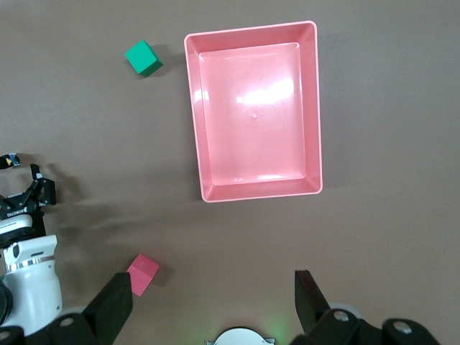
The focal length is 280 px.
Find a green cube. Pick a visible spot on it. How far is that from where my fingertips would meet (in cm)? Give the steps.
Where the fingertips would meet: pixel (213, 274), depth ≈ 16.4 cm
Green cube: pixel (142, 57), depth ≈ 56.1 cm
Forward = object depth - fingertip depth = 56.1 - 16.4 = 39.7 cm
Right of the fingertips ≈ -17.0 cm
Down from the fingertips ≈ -29.5 cm
Total distance = √(forward² + right² + down²) = √(39.7² + (-17.0)² + (-29.5)²) = 52.3 cm
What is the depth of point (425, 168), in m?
0.627
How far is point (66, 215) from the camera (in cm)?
69.2
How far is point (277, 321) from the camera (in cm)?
72.8
